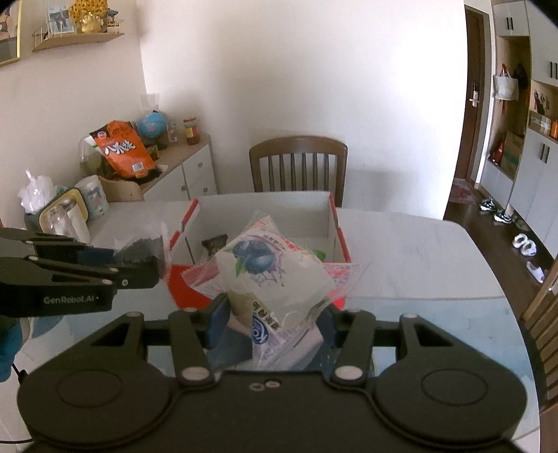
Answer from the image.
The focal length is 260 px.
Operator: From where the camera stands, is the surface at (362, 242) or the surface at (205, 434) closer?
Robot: surface at (205, 434)
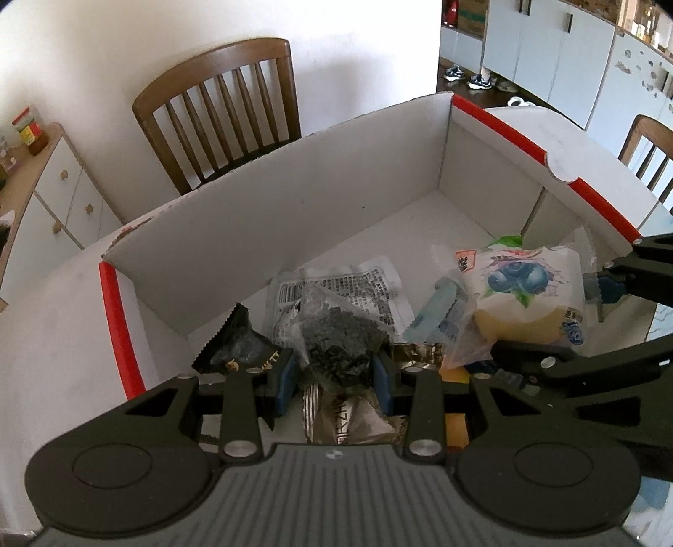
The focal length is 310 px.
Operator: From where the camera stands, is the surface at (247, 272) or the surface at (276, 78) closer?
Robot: surface at (247, 272)
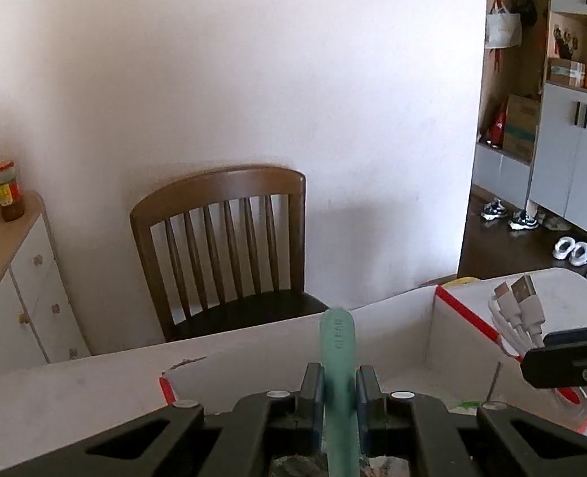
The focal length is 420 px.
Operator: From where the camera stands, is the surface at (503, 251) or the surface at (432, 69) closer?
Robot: surface at (432, 69)
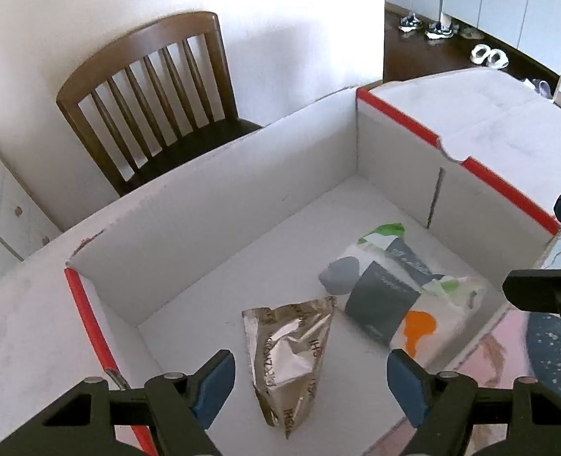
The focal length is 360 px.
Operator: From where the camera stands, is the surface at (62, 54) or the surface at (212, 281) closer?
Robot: surface at (212, 281)
